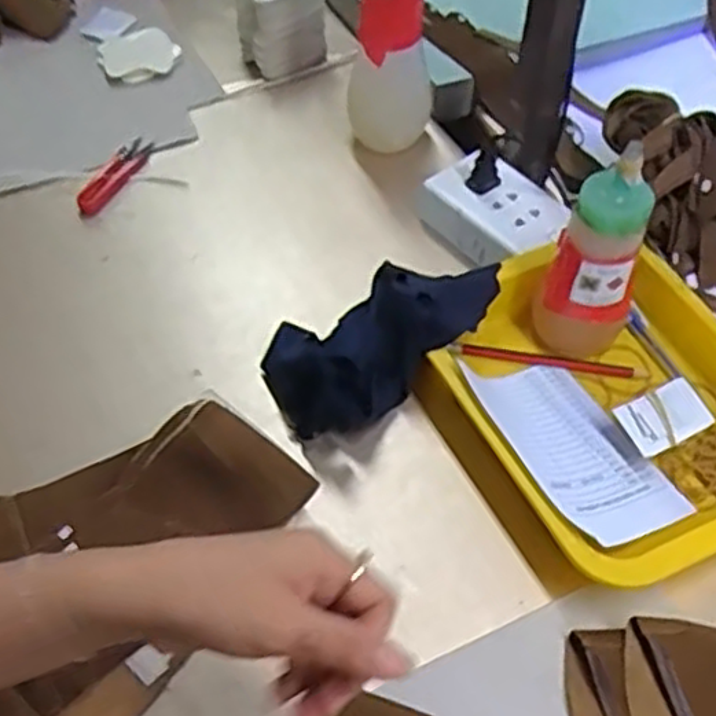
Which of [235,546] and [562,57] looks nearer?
[235,546]

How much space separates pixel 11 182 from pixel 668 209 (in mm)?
521

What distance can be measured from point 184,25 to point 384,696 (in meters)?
0.704

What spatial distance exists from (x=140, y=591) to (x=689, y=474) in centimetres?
37.8

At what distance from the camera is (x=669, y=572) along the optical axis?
0.483 metres

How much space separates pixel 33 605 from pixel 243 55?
639mm

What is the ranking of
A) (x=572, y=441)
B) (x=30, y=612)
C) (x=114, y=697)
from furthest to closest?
(x=572, y=441), (x=114, y=697), (x=30, y=612)

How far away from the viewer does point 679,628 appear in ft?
1.563

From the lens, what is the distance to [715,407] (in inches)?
23.63

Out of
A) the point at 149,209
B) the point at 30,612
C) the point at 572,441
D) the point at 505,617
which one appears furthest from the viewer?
the point at 149,209

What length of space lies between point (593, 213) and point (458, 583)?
24.4 centimetres

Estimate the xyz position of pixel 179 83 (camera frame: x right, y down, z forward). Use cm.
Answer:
(-16.5, -25.1, 84.4)

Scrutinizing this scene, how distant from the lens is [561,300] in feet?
1.962

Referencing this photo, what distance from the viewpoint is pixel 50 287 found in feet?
2.228

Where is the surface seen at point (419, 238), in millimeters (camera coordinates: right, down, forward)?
(51, -96, 729)

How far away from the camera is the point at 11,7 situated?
0.890 meters

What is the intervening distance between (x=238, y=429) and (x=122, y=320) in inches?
7.83

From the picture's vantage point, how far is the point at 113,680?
463mm

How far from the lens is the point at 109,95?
0.829 metres

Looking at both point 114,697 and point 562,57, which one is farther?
point 562,57

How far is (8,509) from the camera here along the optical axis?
21.33 inches

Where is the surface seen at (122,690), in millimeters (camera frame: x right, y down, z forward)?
(-130, 184, 462)

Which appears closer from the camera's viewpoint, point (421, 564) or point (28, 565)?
point (28, 565)
